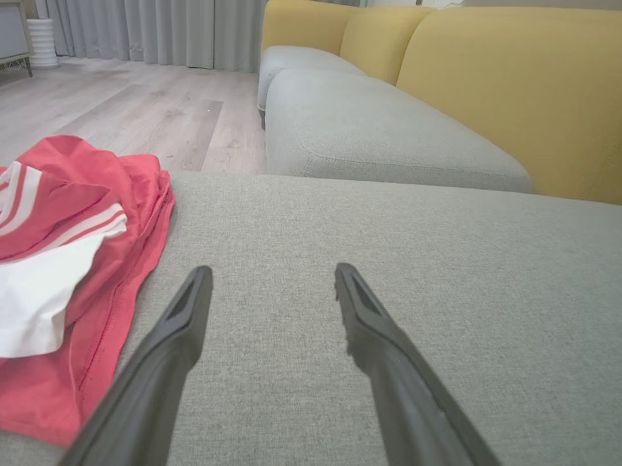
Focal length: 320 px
- distance camera the point at column 77, row 85
[cm]
- Approx. 210.2 cm.
- I'd like the distance from the camera to the point at column 56, row 124. [cm]
- Approx. 144.4 cm.
- Tell me if the point at column 529, row 235 is farther away than the point at column 57, row 188. Write 1 for yes and 0 for no.
- 1
- Identify the one closer to the camera: the point at column 21, row 118 or the point at column 326, row 406.
- The point at column 326, row 406.
- I'd like the distance from the camera to the point at column 14, row 435. [cm]
- Approx. 13.6 cm.
